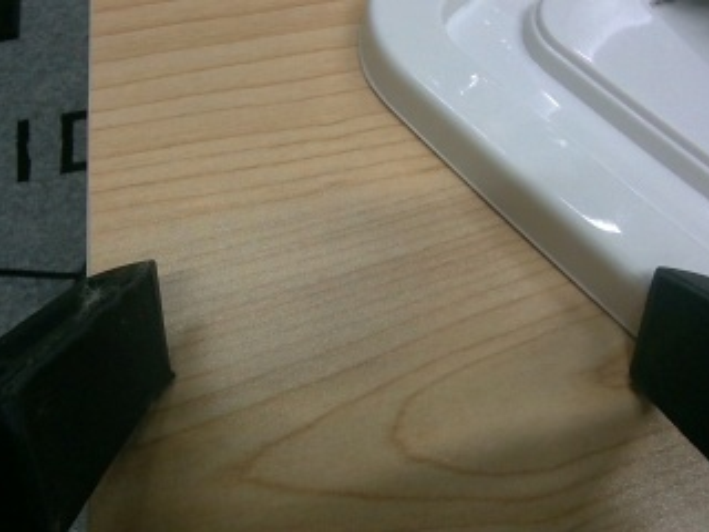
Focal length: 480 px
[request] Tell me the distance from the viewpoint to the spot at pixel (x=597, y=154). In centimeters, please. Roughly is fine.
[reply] Its depth is about 12 cm.
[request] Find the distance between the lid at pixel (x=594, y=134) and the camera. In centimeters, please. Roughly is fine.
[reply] It's roughly 12 cm from the lens.
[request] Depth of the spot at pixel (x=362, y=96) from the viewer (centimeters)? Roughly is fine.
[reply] Approximately 13 cm.
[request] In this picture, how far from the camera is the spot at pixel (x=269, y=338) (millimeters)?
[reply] That's 102 mm.
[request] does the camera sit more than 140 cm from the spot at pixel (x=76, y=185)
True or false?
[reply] False
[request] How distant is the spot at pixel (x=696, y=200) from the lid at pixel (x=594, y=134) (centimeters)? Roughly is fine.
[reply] Somewhere around 3 cm.
